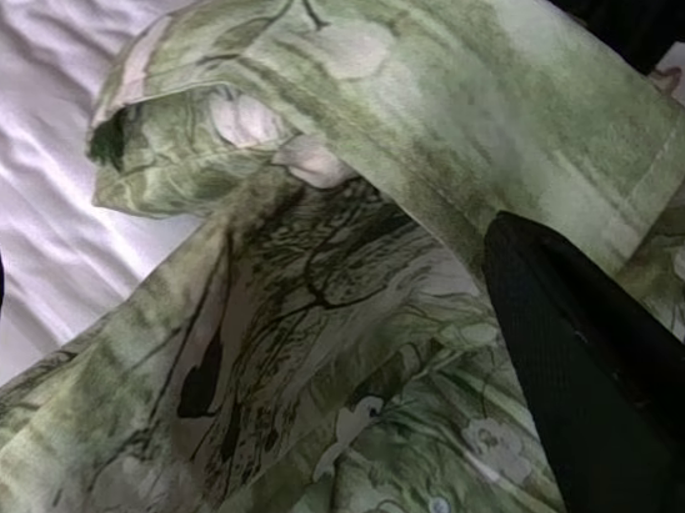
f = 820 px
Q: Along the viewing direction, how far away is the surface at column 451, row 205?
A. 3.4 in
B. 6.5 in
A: B
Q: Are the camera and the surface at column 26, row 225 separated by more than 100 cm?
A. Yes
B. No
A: B
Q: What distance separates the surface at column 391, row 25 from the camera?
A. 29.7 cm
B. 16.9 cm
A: B
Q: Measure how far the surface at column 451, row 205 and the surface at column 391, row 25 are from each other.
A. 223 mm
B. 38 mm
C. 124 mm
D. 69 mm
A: B
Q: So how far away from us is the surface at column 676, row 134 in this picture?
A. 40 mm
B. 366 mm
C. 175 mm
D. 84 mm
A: C
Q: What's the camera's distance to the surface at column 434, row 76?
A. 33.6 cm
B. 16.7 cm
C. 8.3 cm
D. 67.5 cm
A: B
